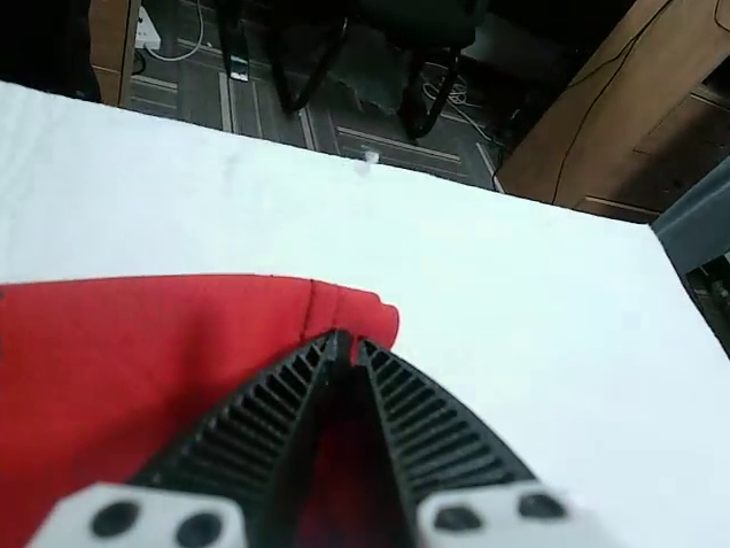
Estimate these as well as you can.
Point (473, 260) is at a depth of 26.7 cm.
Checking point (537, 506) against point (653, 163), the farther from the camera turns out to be point (653, 163).
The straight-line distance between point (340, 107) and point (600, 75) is 82.6 cm.
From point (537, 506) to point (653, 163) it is 175.6 cm.
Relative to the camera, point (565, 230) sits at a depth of 32.2 cm.
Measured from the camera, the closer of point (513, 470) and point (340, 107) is point (513, 470).
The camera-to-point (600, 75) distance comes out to 159.2 cm.
